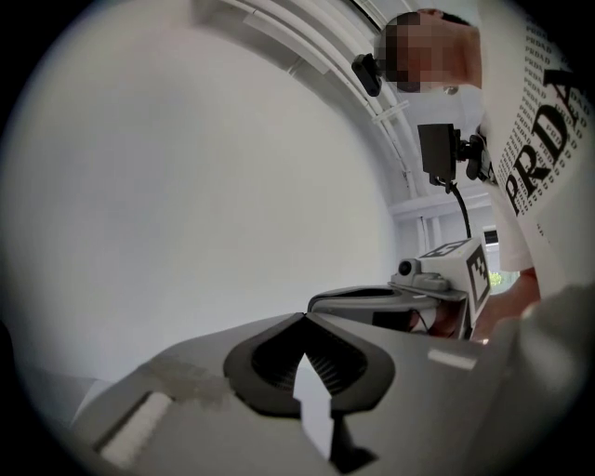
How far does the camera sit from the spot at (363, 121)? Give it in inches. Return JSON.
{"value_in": 59.5}
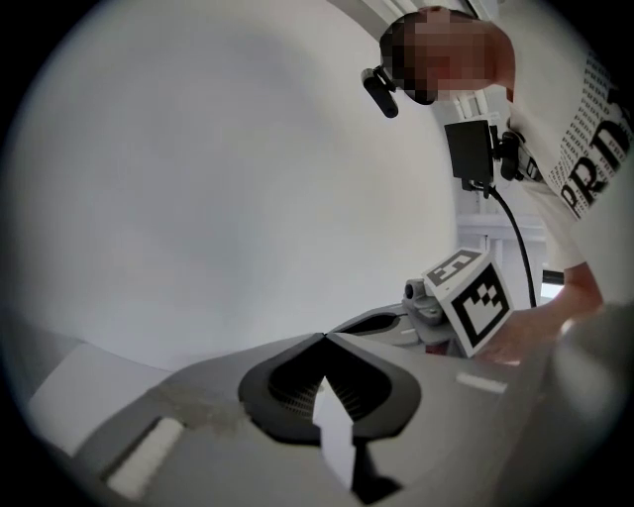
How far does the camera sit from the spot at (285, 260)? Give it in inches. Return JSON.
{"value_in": 13.0}
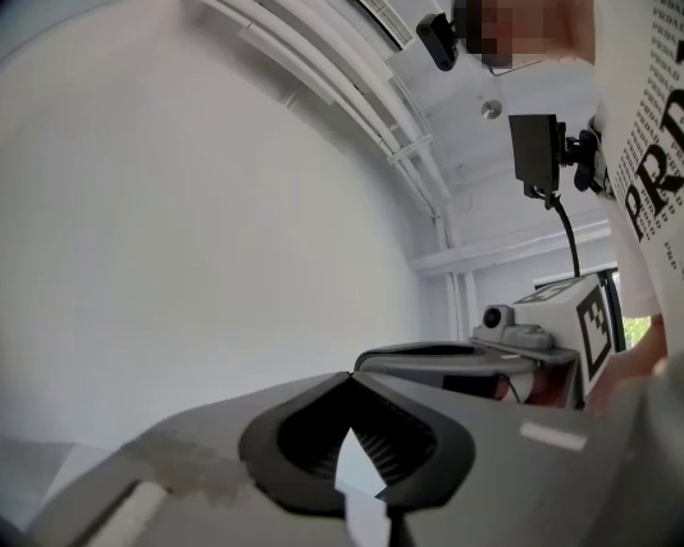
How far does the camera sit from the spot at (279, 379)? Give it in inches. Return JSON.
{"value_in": 32.4}
